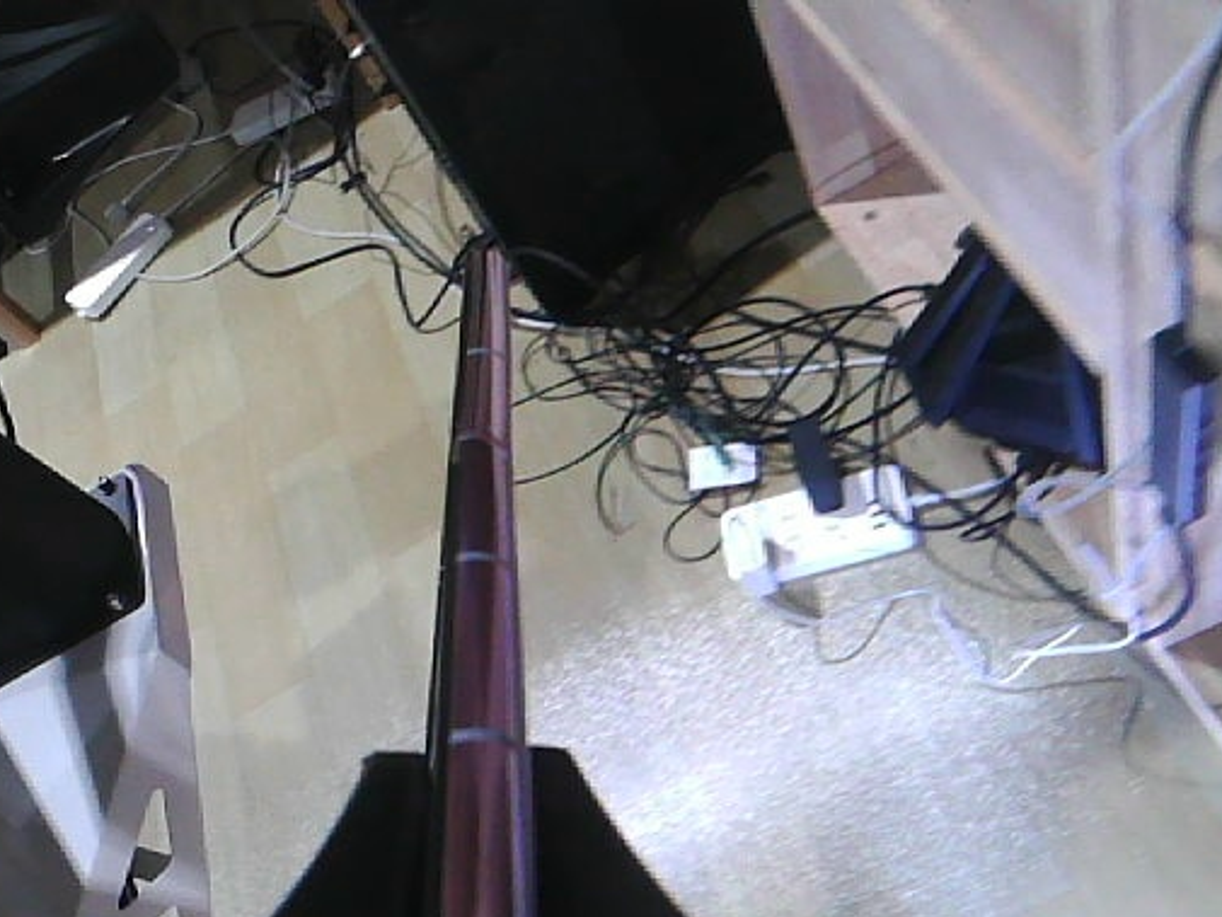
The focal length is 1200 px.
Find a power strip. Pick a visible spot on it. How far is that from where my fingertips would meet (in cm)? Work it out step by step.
Where the fingertips would meet: at (472, 840), depth: about 12.0 cm
Power strip: at (775, 543), depth: about 124.1 cm
Ahead = object depth - fingertip depth = 124.1 - 12.0 = 112.1 cm
Right of the fingertips: about 31.3 cm
Down from the fingertips: about -2.8 cm
Straight-line distance = sqrt(ahead^2 + right^2 + down^2) = sqrt(112.1^2 + 31.3^2 + (-2.8)^2) = 116.4 cm
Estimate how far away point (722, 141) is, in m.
1.480
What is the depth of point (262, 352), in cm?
174.5
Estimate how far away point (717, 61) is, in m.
1.397
